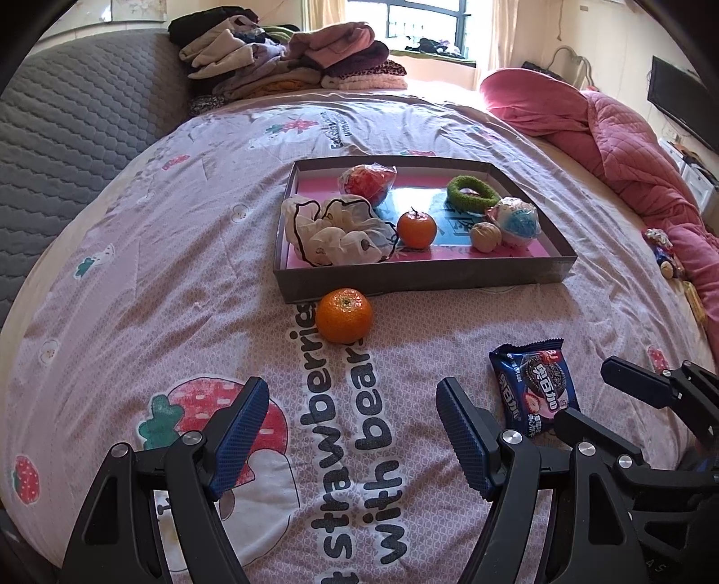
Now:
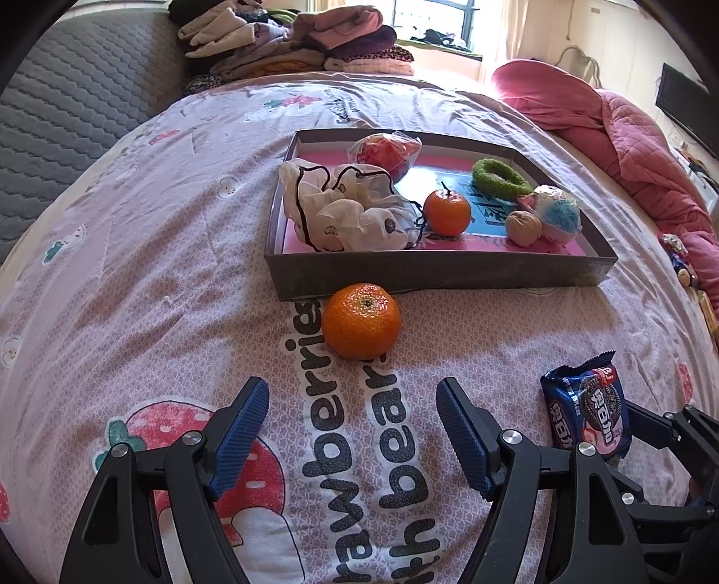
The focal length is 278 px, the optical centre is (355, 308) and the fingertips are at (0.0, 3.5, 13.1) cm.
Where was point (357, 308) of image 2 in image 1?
[339, 305]
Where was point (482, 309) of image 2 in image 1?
[442, 305]
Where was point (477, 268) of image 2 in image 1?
[439, 273]
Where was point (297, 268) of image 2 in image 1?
[298, 279]
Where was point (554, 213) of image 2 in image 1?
[511, 222]
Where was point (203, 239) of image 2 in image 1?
[223, 258]
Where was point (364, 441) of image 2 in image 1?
[344, 399]
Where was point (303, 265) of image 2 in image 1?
[302, 277]
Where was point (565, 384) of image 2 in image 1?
[509, 358]
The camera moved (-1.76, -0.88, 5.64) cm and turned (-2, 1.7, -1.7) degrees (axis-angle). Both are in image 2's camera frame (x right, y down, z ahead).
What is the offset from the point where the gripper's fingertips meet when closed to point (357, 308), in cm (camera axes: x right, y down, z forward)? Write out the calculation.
Same point in image 1: (339, 305)
Lens distortion: small
With the camera's turn undone = (339, 305) rotated by (2, -1.7, 1.7) degrees = (331, 295)
Disparity in x = 331 - 357 = -26 px
Pixels from centre = 331 - 355 = -24 px
Depth = (focal length * move right - pixels from centre * move ahead) / disparity = (278 * (-1.76) - (-24) * 5.64) / (-26) = (-489.28 - (-135.36)) / (-26) = -353.92 / (-26) = 13.6 cm
Right of the camera = (x - centre x) * depth / focal length = (357 - 355) * 13.6 / 278 = 0.1 cm
Down from the camera = (y - centre y) * depth / focal length = (308 - 308) * 13.6 / 278 = 0.0 cm
From the fingertips = (right, down, depth) - fingertips = (0.1, 0.0, 13.6) - (0.0, 3.5, 13.1) = (0.1, -3.5, 0.5) cm
Would closing now pinch that exact spot? no
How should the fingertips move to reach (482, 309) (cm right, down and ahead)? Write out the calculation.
Same point in image 1: (442, 305)
Lens distortion: too large to triangulate
Depth by eye: about 16.8 cm
Right of the camera: about 8.3 cm
Down from the camera: about 0.1 cm
From the fingertips = (right, down, depth) - fingertips = (8.3, 0.1, 16.8) - (0.0, 3.5, 13.1) = (8.3, -3.4, 3.7) cm
Would closing now pinch that exact spot? no
